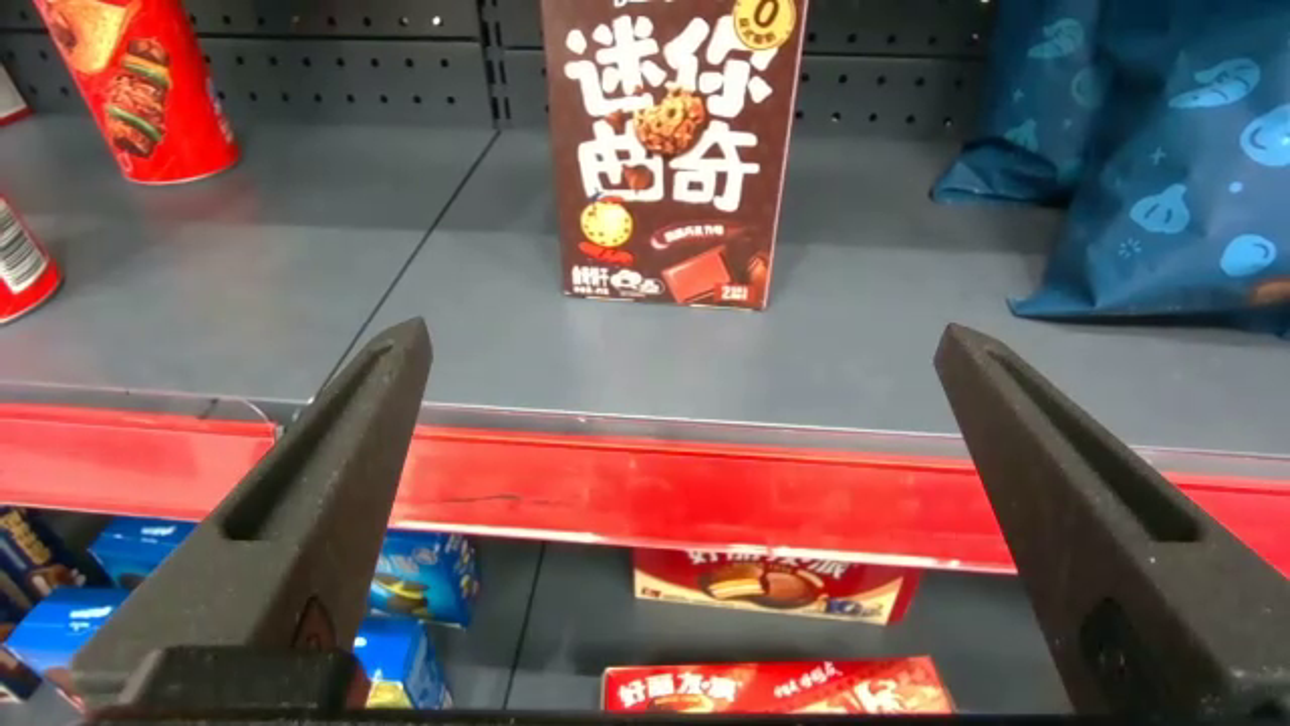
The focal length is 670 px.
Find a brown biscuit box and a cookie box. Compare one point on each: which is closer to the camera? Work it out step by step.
Brown biscuit box: at (670, 71), depth ≈ 23.9 cm
Cookie box: at (813, 686), depth ≈ 48.8 cm
Compare the depths: 23.9 < 48.8
Closer: brown biscuit box
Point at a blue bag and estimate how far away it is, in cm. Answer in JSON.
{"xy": [1018, 164], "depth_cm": 37.5}
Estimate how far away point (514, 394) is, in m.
0.257
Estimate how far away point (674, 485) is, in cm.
24.0
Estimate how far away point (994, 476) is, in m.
0.105
